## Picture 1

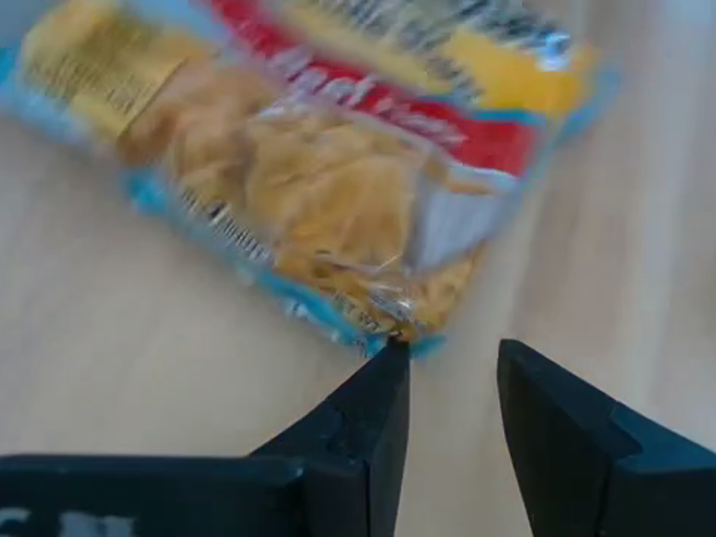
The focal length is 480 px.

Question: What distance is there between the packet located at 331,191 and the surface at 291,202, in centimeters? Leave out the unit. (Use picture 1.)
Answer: 1

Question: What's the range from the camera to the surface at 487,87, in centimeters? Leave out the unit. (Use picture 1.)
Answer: 13

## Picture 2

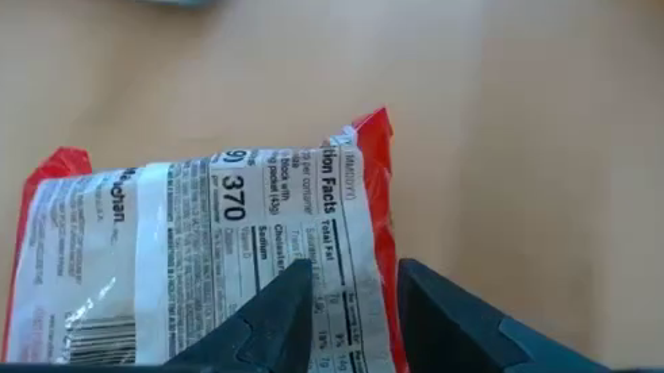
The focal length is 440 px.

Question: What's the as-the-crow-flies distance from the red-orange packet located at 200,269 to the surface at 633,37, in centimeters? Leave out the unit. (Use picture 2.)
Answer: 18

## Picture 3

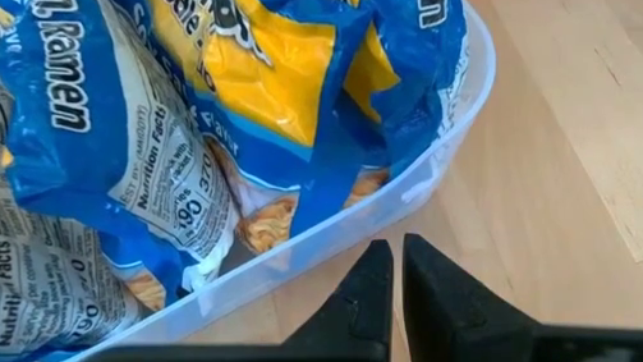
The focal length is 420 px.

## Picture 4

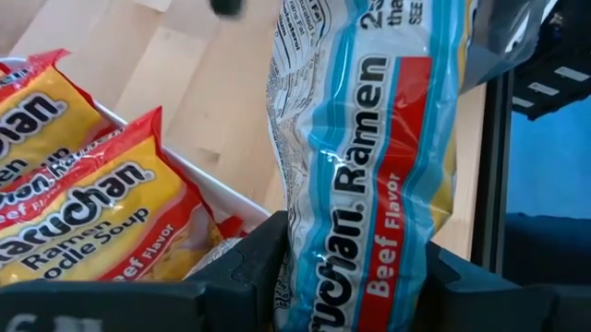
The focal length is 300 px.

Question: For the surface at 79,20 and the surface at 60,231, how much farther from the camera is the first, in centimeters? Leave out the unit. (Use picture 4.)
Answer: 12

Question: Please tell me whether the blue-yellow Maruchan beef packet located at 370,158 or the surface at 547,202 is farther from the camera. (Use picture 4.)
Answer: surface at 547,202

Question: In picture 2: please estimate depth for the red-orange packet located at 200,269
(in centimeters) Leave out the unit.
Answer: 12

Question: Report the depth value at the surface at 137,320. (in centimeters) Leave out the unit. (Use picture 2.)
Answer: 11

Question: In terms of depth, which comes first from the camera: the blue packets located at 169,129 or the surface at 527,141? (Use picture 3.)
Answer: blue packets located at 169,129

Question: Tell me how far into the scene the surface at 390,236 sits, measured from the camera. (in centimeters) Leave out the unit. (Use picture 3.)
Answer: 17

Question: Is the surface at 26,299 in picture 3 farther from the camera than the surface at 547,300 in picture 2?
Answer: No

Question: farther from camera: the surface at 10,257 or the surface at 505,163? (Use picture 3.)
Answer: surface at 505,163

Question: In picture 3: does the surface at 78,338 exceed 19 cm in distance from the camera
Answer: No

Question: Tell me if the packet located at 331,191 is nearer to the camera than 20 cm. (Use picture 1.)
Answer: Yes

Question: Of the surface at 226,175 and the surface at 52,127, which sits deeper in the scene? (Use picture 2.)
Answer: surface at 52,127

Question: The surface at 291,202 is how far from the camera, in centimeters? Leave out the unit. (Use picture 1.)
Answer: 12

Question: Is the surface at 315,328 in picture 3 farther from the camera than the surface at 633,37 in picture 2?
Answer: No

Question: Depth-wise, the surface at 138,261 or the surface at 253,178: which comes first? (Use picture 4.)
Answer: surface at 138,261

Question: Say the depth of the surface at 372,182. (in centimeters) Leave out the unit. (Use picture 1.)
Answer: 12

